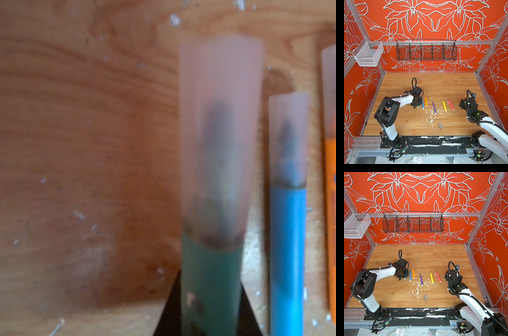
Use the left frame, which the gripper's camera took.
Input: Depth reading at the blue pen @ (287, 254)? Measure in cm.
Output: From the viewpoint of this photo, the blue pen @ (287, 254) is 8.4 centimetres away.
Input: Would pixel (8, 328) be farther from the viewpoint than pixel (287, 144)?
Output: yes
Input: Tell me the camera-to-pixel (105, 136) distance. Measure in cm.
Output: Relative to the camera, pixel (105, 136) sits at a depth of 8.7 centimetres.
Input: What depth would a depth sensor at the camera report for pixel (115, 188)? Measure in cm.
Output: Seen from the camera, pixel (115, 188) lies at a depth of 9.1 centimetres.
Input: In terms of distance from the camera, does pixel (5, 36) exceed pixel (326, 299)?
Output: no
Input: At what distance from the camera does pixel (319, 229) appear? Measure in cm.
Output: The camera is separated from pixel (319, 229) by 9.4 centimetres.
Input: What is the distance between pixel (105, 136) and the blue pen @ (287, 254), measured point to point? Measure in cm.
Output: Pixel (105, 136) and the blue pen @ (287, 254) sit about 8.9 centimetres from each other.
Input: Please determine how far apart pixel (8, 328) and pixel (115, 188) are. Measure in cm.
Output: From pixel (8, 328) to pixel (115, 188) it is 7.2 centimetres.
